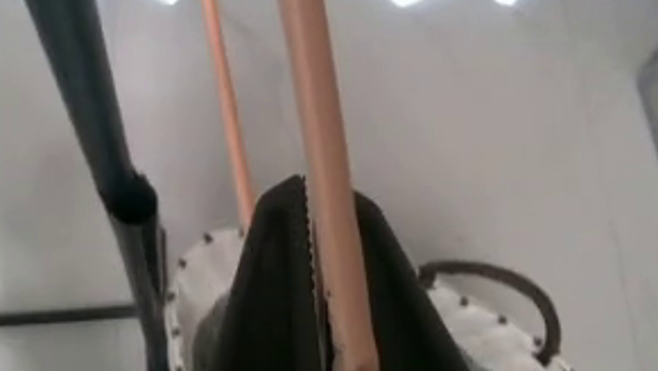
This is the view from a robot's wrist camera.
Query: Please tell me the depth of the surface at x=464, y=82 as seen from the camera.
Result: Approx. 127.7 cm
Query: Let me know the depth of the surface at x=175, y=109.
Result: Approx. 118.0 cm
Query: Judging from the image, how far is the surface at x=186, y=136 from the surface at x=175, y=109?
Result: Approx. 5.0 cm
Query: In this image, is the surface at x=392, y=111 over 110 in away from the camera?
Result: No
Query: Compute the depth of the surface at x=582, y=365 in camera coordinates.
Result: Approx. 116.4 cm
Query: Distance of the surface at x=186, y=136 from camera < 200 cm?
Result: Yes
